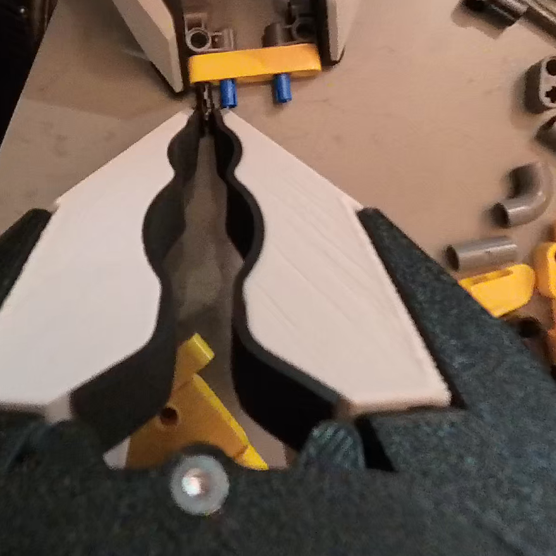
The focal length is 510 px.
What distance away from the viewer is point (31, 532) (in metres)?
0.053

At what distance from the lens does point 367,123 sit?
0.151 m

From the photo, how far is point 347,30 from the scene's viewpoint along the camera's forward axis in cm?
13.6

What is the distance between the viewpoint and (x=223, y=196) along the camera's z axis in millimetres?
151

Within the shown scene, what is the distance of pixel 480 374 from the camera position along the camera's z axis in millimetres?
76

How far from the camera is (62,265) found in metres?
0.081

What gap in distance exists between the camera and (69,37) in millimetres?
142

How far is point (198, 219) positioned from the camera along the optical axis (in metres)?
0.152
